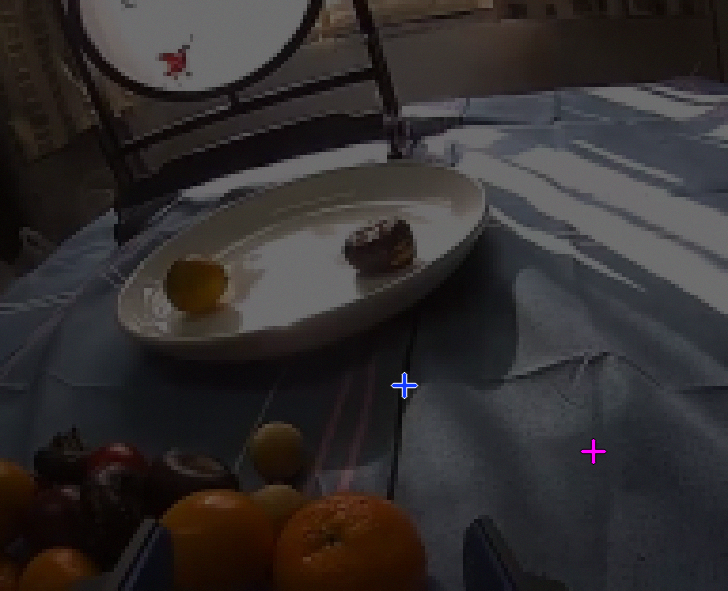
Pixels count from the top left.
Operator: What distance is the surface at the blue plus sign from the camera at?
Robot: ~238 millimetres.
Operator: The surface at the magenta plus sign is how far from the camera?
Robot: ~180 millimetres.
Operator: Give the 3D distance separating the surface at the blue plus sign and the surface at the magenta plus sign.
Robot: ~89 millimetres.
